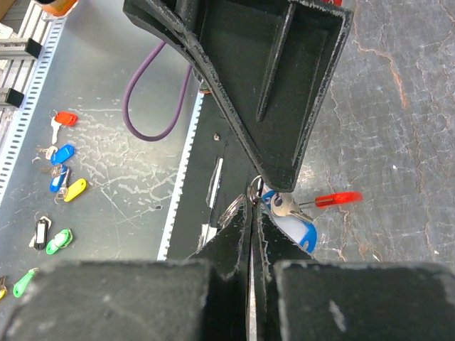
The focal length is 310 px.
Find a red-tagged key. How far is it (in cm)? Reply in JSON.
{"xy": [333, 199], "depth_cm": 38.4}
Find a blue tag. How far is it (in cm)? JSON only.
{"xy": [63, 154], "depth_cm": 51.5}
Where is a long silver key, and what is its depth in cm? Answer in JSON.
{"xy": [63, 190], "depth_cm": 49.9}
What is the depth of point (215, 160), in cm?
43.7
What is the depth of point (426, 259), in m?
0.340
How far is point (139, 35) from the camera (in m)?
0.543
